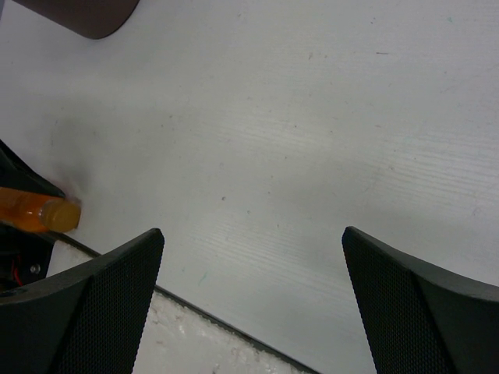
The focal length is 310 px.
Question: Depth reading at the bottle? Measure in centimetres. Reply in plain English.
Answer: About 37.8cm from the camera.

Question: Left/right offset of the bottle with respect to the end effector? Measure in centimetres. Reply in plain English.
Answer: For the bottle: 27.8cm to the left.

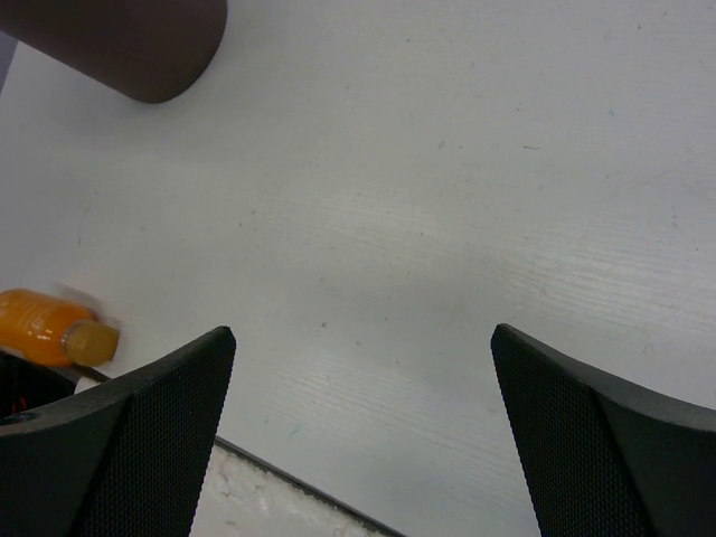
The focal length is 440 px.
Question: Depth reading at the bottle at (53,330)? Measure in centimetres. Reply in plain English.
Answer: About 39.2cm from the camera.

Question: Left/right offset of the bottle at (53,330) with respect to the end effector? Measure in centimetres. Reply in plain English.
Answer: For the bottle at (53,330): 28.2cm to the left.

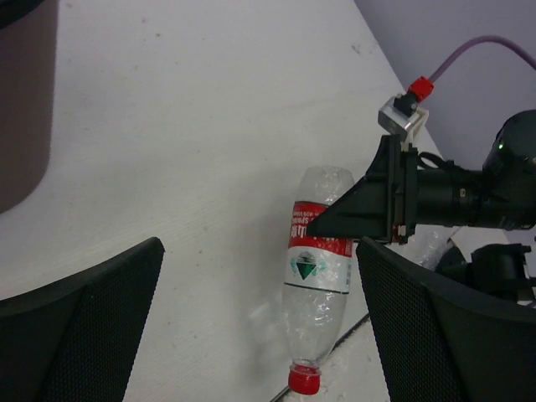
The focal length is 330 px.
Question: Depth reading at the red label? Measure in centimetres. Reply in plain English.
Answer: About 33.7cm from the camera.

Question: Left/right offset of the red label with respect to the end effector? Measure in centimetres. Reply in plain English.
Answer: For the red label: 4.3cm to the right.

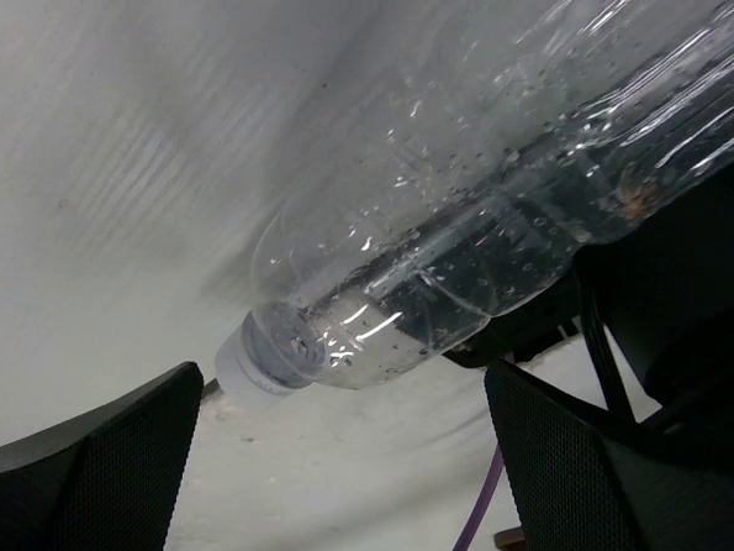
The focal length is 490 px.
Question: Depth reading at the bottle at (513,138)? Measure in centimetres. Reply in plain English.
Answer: About 15.4cm from the camera.

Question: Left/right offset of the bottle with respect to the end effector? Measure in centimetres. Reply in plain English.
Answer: For the bottle: 5.4cm to the right.

